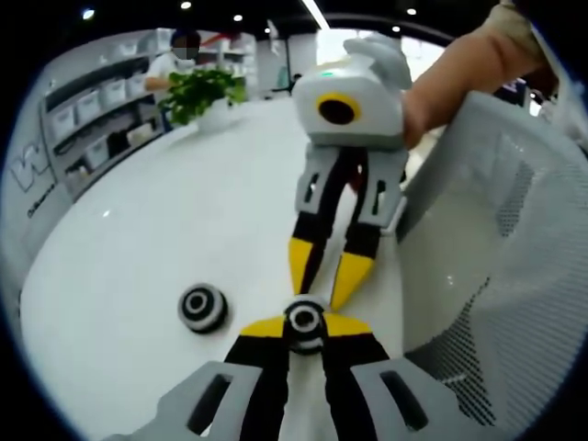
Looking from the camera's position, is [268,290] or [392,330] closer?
[392,330]

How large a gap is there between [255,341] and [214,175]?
12.99 inches

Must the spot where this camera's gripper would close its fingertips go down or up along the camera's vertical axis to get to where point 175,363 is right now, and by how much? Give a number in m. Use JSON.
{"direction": "down", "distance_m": 0.053}

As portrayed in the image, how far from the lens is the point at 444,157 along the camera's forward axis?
0.562 ft

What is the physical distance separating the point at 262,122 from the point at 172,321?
28.01 inches

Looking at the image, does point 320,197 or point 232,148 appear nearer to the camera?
point 320,197

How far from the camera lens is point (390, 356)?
0.358 feet

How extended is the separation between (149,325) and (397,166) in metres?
0.26

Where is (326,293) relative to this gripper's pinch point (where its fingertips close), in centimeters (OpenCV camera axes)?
(1.8, -0.3, 3.9)

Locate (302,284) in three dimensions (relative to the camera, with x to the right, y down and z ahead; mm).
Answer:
(1, 44, 146)

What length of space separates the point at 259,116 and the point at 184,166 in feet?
1.74

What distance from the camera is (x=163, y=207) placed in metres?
0.28

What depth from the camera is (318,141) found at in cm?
14.6

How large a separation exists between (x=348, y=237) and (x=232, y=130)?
0.66 metres

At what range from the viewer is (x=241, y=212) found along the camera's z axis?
24.4 centimetres

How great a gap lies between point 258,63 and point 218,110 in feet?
14.48

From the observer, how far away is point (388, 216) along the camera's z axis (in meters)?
0.12

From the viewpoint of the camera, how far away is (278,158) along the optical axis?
0.36m

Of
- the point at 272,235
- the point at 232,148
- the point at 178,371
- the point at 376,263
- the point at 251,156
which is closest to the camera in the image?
the point at 178,371

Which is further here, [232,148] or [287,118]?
[287,118]

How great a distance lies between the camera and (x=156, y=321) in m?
0.13

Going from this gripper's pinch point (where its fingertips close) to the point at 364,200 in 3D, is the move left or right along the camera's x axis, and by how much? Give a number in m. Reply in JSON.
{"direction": "right", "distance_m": 0.041}

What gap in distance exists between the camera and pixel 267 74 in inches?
139.86

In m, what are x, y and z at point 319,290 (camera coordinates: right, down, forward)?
(0.015, 0.054, 0.157)

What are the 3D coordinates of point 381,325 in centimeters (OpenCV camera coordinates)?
(6.2, 7.7, 12.8)

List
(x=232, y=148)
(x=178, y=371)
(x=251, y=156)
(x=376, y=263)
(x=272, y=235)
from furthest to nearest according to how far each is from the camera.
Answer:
1. (x=232, y=148)
2. (x=251, y=156)
3. (x=272, y=235)
4. (x=376, y=263)
5. (x=178, y=371)

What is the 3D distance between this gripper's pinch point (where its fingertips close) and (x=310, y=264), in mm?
46
